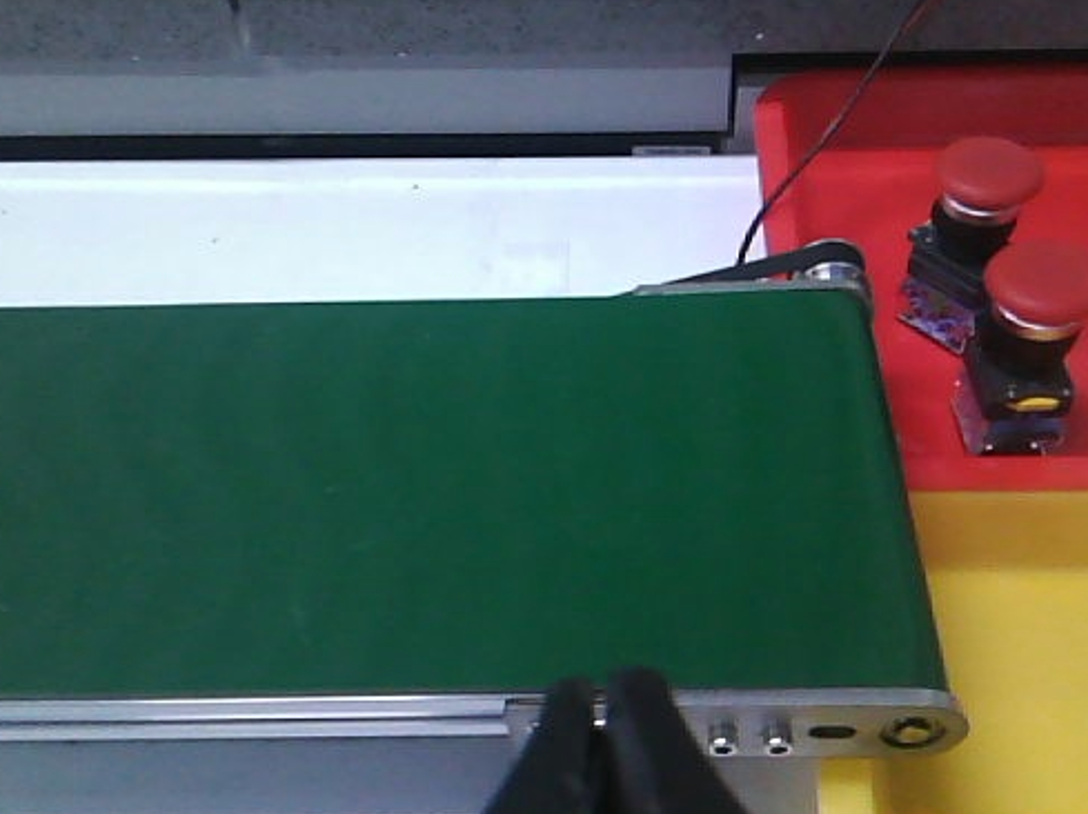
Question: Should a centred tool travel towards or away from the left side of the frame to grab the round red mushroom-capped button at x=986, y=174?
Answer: away from

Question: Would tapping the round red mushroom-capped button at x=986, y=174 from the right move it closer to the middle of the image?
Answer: yes

